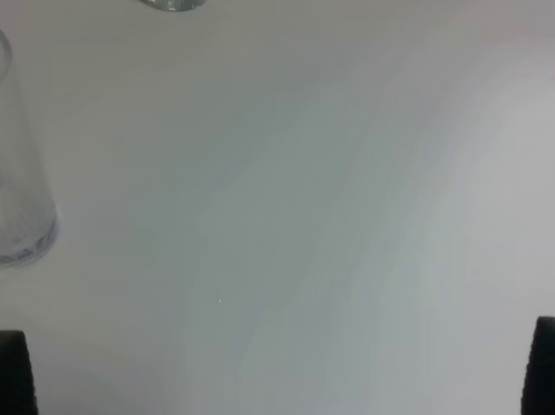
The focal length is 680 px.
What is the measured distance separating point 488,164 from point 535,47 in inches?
5.30

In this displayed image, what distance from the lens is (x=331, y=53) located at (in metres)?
0.513

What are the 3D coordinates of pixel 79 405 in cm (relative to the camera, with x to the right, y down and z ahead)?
(-9.8, 9.8, 33.6)

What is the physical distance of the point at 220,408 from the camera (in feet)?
1.110

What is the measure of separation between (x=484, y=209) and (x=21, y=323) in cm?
27.9

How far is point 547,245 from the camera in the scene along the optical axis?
1.348 feet

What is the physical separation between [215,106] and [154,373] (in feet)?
0.658

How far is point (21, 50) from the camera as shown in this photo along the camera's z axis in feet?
1.635

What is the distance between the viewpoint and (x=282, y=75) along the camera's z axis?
496mm

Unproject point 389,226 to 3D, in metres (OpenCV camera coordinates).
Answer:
(0.068, 0.012, 0.415)

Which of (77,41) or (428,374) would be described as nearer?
(428,374)

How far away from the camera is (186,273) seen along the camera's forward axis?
1.270ft

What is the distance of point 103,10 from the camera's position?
1.746 feet

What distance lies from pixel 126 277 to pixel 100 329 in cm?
3.4

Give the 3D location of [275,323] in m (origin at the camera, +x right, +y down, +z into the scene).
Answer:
(-0.001, 0.063, 0.370)

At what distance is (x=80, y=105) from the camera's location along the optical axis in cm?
46.7

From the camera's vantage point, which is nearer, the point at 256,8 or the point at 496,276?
the point at 496,276

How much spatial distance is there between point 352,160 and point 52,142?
196mm

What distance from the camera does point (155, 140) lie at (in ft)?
1.477

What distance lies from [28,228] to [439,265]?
0.763ft
